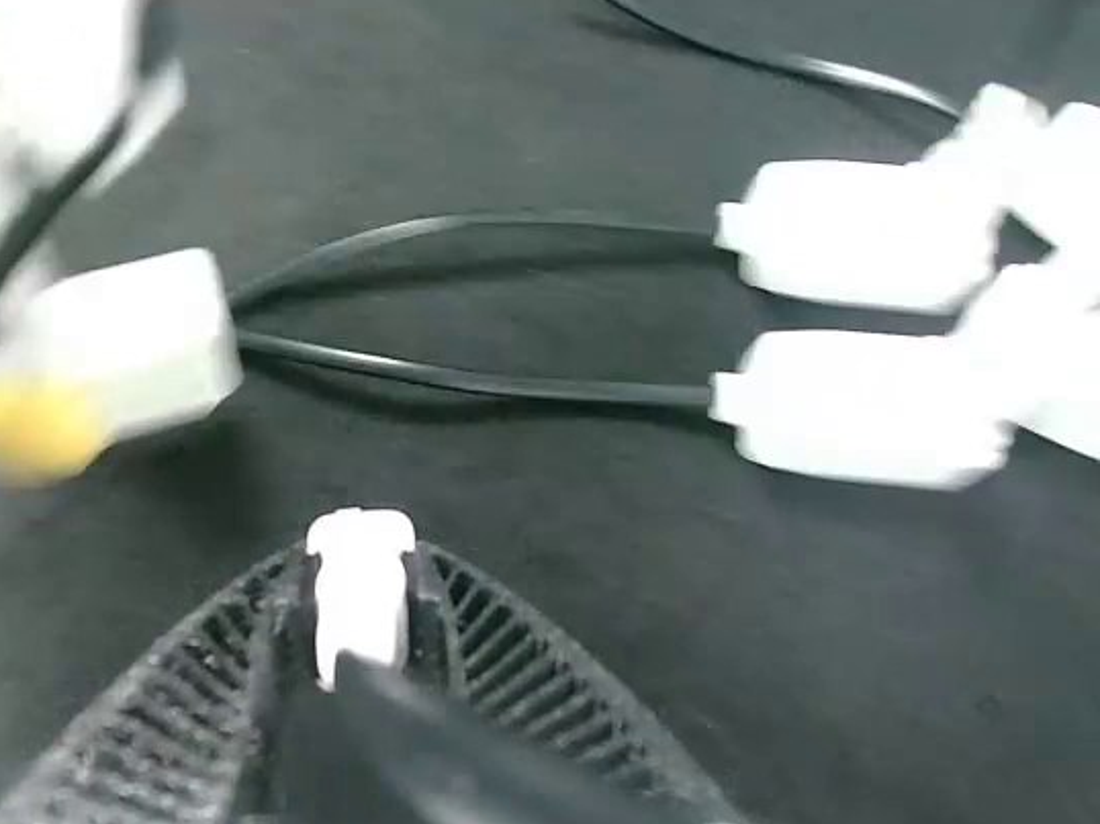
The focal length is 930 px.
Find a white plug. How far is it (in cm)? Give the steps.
Location: (820, 403)
Edges: (715, 398), (1003, 417)
Size in the image = sqrt((1003 - 715)**2 + (417 - 398)**2) = 289 px
True size ~ 6.6 cm
Depth = focal length * true size / size in the image = 930 * 6.6 / 289 = 21.2 cm
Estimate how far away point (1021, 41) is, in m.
0.259
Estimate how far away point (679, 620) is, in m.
0.202
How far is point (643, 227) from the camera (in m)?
0.236
